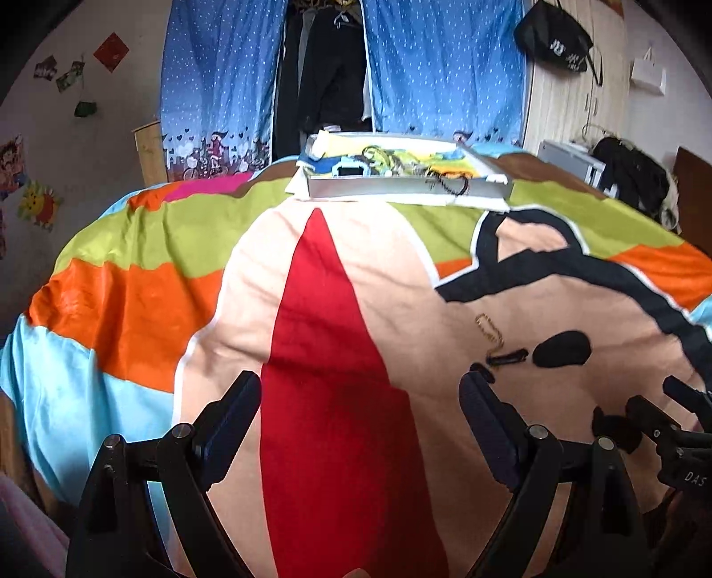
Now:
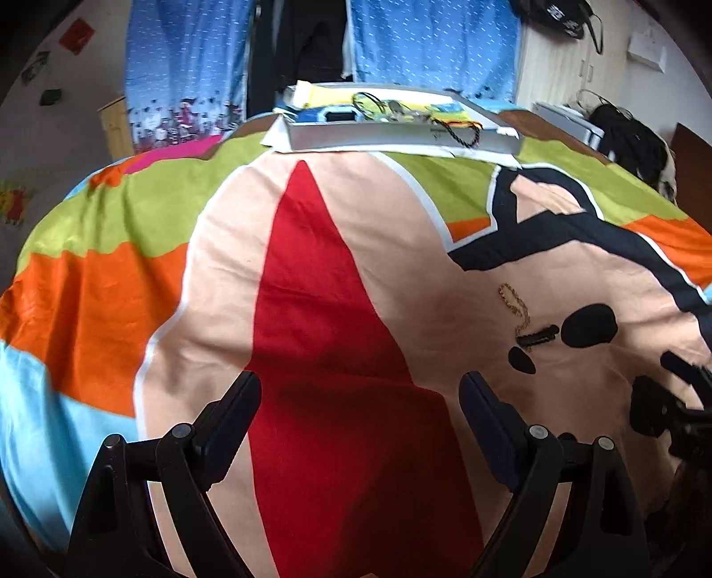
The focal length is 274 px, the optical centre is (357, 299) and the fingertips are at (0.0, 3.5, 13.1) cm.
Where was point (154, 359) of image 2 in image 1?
[193, 352]
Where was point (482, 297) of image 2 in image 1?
[461, 325]
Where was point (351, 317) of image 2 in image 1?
[350, 337]
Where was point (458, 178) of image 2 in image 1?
[447, 224]
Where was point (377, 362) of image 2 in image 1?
[368, 374]
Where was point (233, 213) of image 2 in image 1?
[261, 248]
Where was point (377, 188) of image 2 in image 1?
[377, 234]
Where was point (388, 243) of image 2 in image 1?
[384, 279]
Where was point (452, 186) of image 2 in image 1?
[442, 231]
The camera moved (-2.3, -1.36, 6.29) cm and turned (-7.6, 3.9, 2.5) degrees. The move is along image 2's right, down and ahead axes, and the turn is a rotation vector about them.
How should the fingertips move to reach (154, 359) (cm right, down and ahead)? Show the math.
Match in image 1: (193, 352)
Lens distortion: significant, but it mostly cancels in the depth
Without the rotation = (193, 352) rotated by (7.6, -3.9, -2.5) degrees = (172, 324)
Shift in y = 324 - 359 = -35 px
Pixels from centre = 324 - 299 = 25 px
Depth = (focal length × move down - pixels from centre × move ahead) / shift = (274 × (-1.36) - 25 × 6.29) / (-35) = (-372.64 - 157.25) / (-35) = -529.89 / (-35) = 15.1 cm
Right of the camera ≈ -14.4 cm
Down from the camera ≈ 4.2 cm
From the fingertips = (right, down, depth) - fingertips = (-14.4, 4.2, 15.1) - (0.0, 3.5, 13.1) = (-14.4, 0.7, 2.0) cm
Between the fingers? no
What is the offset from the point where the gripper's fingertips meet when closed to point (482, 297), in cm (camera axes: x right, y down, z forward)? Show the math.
Match in image 1: (461, 325)
Lens distortion: too large to triangulate
Estimated depth ≈ 24.4 cm
Right of the camera ≈ 12.0 cm
Down from the camera ≈ -0.2 cm
From the fingertips = (right, down, depth) - fingertips = (12.0, -0.2, 24.4) - (0.0, 3.5, 13.1) = (12.0, -3.7, 11.3) cm
Between the fingers? no
